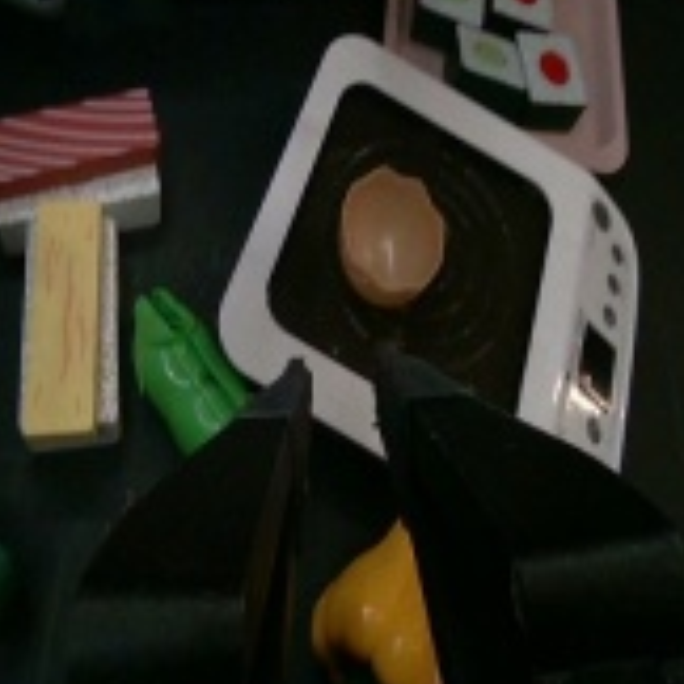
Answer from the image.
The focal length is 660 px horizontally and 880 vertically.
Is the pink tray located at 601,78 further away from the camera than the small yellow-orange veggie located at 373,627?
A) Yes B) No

A) Yes

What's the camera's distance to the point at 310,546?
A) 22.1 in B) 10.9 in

B) 10.9 in

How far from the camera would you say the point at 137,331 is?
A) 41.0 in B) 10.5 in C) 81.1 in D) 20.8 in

B) 10.5 in

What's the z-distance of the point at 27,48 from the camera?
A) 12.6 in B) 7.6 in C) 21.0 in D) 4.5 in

A) 12.6 in

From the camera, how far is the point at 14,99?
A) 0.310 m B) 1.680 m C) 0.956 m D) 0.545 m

A) 0.310 m

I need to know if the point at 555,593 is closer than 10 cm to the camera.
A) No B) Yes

B) Yes

